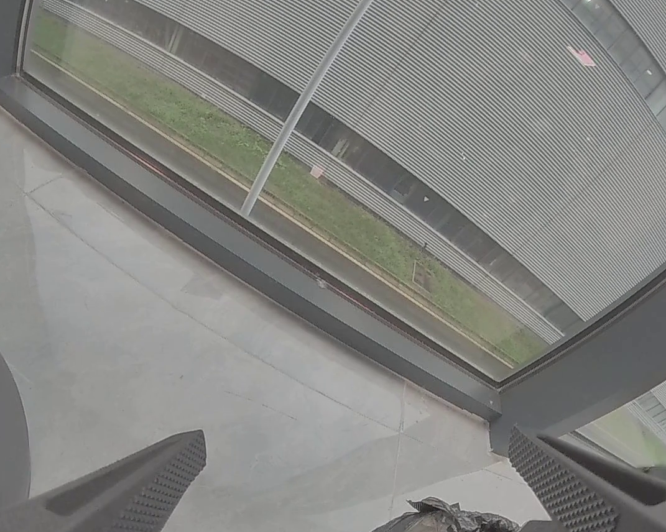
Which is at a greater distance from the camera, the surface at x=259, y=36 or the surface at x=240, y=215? The surface at x=240, y=215 is further away.
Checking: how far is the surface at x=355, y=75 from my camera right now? The depth is 0.430 m.
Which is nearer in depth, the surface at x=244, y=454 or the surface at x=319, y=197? Going with the surface at x=244, y=454.
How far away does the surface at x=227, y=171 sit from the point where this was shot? Depth: 0.561 m.
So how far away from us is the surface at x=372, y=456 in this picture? It's about 0.475 m away.
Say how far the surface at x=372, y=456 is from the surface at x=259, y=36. 0.682 m or so.
